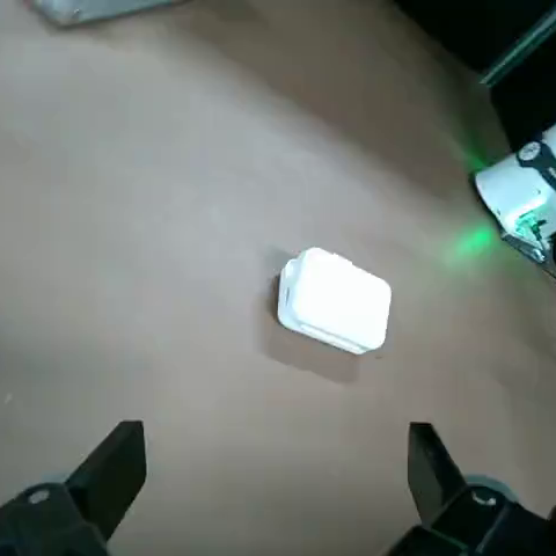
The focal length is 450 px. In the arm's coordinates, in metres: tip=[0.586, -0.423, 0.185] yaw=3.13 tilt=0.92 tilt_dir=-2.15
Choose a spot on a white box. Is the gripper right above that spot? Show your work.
White box: at (333, 300)
Spot straight below the gripper: (125, 501)
Offset right in the picture ≈ 0.138 m
Offset up in the picture ≈ 0.179 m
Picture right, in the arm's axes = (cos(yaw), sin(yaw)) = (cos(3.13), sin(3.13)) = (-1.000, 0.012)
Picture up, in the arm's axes = (-sin(yaw), cos(yaw)) = (-0.012, -1.000)
Move = offset right · picture right + offset up · picture up = 0.138 · (-1.000, 0.012) + 0.179 · (-0.012, -1.000) = (-0.140, -0.177) m
Target = tip + move = (0.586, -0.423) + (-0.140, -0.177) = (0.446, -0.600) m
Distance to move = √((-0.140)² + (-0.177)²) = 0.226 m
Lined up (within 0.02 m)? 0.226 ≥ 0.02, so no
